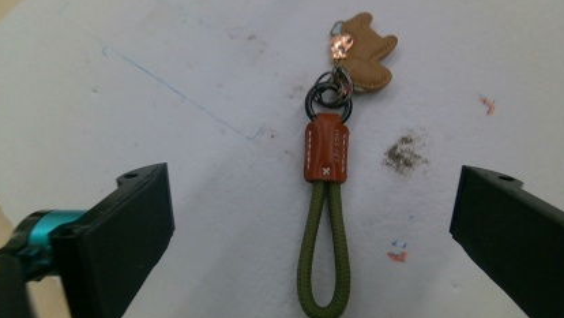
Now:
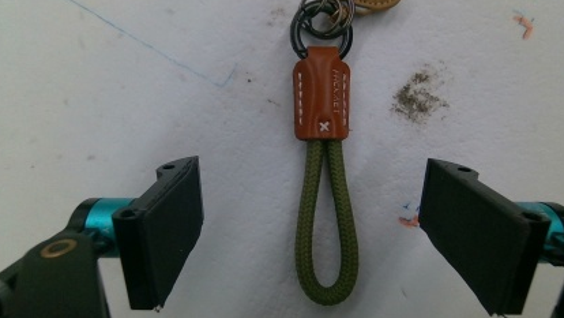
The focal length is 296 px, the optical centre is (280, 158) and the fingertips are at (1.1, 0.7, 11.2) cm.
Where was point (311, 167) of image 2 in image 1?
[314, 202]
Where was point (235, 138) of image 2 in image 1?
[257, 178]
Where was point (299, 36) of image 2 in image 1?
[311, 105]
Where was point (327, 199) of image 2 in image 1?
[327, 232]
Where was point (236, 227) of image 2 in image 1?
[251, 250]
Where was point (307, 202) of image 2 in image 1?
[309, 230]
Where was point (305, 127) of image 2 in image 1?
[312, 171]
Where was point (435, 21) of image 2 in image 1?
[417, 99]
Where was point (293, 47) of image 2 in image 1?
[306, 112]
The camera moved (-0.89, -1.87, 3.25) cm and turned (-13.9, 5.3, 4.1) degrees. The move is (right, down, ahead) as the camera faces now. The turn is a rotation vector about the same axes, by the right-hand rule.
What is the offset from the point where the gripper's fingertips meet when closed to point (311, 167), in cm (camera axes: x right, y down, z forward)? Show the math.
Match in image 1: (314, 202)
Lens distortion: small
With the camera's turn undone = (314, 202) rotated by (13.9, -5.3, -4.1) degrees = (287, 128)
Disparity in y = 128 - 167 = -39 px
Pixels from centre = 128 - 158 = -30 px
Depth = (focal length * move down - pixels from centre * move ahead) / disparity = (296 * (-1.87) - (-30) * 3.25) / (-39) = (-553.52 - (-97.5)) / (-39) = -456.02 / (-39) = 11.7 cm
Right of the camera = (x - centre x) * depth / focal length = (311 - 280) * 11.7 / 296 = 1.2 cm
Down from the camera = (y - centre y) * depth / focal length = (167 - 158) * 11.7 / 296 = 0.4 cm
From the fingertips = (right, down, depth) - fingertips = (1.2, 0.4, 11.7) - (1.1, 0.7, 11.2) = (0.1, -0.3, 0.5) cm
Between the fingers? maybe
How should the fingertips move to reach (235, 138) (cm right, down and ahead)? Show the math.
Match in image 1: (257, 178)
Lens distortion: small
With the camera's turn undone = (257, 178) rotated by (13.9, -5.3, -4.1) degrees = (228, 108)
Disparity in y = 108 - 138 = -30 px
Pixels from centre = 108 - 158 = -50 px
Depth = (focal length * move down - pixels from centre * move ahead) / disparity = (296 * (-1.87) - (-50) * 3.25) / (-30) = (-553.52 - (-162.5)) / (-30) = -391.02 / (-30) = 13.0 cm
Right of the camera = (x - centre x) * depth / focal length = (235 - 280) * 13.0 / 296 = -2.0 cm
Down from the camera = (y - centre y) * depth / focal length = (138 - 158) * 13.0 / 296 = -0.9 cm
From the fingertips = (right, down, depth) - fingertips = (-2.0, -0.9, 13.0) - (1.1, 0.7, 11.2) = (-3.1, -1.6, 1.8) cm
Between the fingers? no
